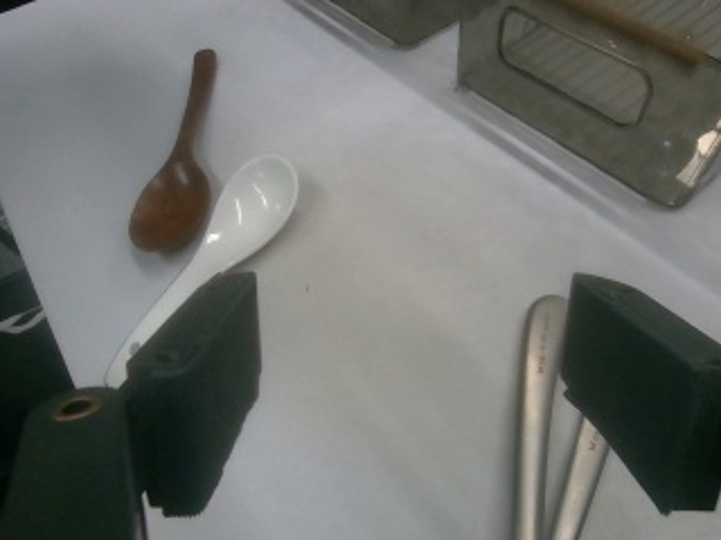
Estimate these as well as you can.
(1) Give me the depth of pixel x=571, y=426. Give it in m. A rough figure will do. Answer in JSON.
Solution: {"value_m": 0.19}
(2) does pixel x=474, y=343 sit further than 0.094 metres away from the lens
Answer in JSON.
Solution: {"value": true}
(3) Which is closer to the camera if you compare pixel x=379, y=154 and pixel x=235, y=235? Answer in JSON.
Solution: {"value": "pixel x=235, y=235"}
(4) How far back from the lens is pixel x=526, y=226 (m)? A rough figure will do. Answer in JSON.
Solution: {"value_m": 0.24}
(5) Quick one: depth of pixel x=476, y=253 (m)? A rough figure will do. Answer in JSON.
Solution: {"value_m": 0.23}
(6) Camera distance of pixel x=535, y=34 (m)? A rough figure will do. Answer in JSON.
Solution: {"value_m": 0.24}
